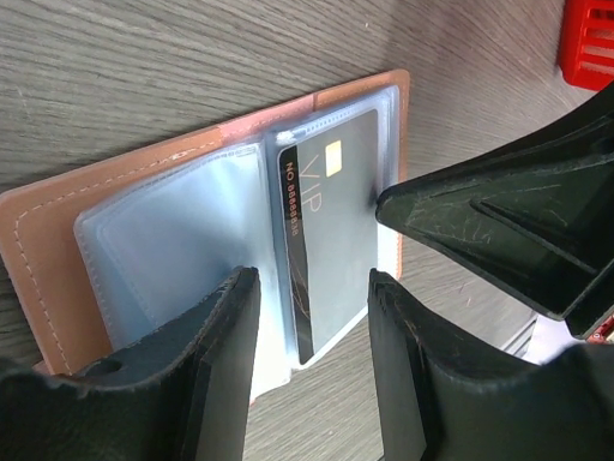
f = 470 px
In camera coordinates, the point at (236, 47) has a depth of 12.9 cm.
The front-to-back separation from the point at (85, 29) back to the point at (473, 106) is 17.8 cm.
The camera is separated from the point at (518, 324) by 60.9 cm.
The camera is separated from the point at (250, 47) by 13.2 cm.
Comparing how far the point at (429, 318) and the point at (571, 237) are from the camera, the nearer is the point at (429, 318).
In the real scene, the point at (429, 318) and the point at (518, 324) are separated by 57.9 cm, point to point.
